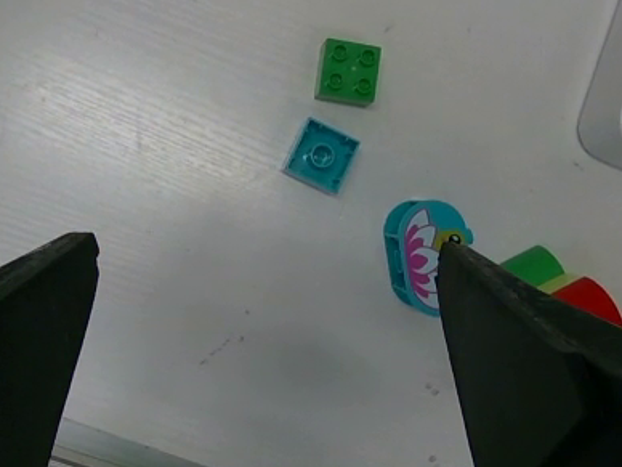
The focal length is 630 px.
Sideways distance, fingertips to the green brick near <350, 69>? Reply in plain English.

3.9 centimeters right, approximately.

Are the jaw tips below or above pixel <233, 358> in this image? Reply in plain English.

In the image, the jaw tips are above pixel <233, 358>.

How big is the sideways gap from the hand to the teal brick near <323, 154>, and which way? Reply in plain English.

2.4 centimeters right, approximately.

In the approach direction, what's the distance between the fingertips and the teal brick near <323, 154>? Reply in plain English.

Something like 15.1 centimeters.

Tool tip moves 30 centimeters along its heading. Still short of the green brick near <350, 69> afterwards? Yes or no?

no

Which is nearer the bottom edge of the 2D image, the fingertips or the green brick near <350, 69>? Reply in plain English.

The fingertips are nearer the bottom of the 2D image than the green brick near <350, 69>.

